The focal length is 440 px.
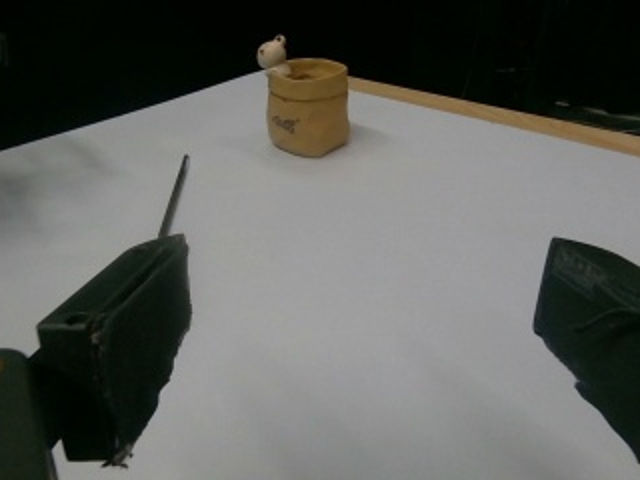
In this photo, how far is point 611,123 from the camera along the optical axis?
181.9 centimetres

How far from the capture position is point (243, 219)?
34.7 cm

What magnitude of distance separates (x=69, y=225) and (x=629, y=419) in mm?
392

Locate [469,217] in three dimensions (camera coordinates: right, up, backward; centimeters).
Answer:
(11.1, 1.7, -32.4)

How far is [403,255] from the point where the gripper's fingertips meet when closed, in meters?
0.19

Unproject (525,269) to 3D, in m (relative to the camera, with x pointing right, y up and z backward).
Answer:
(0.129, -0.018, -0.272)

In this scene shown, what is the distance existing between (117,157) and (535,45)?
1601mm

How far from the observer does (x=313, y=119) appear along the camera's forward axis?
1.326 ft

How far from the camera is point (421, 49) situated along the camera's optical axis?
1.61m

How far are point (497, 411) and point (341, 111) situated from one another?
305 mm

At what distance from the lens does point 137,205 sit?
1.239 ft

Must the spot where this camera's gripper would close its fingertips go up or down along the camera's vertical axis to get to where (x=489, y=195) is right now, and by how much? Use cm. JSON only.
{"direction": "up", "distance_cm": 4.2}

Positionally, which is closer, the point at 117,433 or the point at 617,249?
the point at 117,433

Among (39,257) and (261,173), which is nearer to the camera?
(39,257)

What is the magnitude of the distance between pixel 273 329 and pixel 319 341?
2.9 centimetres

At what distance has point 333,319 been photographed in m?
0.25

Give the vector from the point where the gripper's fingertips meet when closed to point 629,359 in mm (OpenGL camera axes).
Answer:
(39, -12, 46)

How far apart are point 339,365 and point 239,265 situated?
0.11m

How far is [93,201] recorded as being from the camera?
39.1 centimetres

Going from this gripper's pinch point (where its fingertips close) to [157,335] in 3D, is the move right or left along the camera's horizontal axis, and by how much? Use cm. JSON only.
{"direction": "left", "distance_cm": 3.9}

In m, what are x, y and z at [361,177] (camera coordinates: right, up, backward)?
(0.036, 0.056, -0.387)

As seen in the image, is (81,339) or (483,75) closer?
(81,339)

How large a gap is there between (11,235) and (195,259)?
0.565 ft

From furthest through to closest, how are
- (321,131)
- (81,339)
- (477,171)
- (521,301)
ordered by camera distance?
(321,131) → (477,171) → (521,301) → (81,339)

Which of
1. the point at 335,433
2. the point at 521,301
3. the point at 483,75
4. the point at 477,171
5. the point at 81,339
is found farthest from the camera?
the point at 483,75

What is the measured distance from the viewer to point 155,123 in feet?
1.77

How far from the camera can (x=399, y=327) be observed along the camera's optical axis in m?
0.24
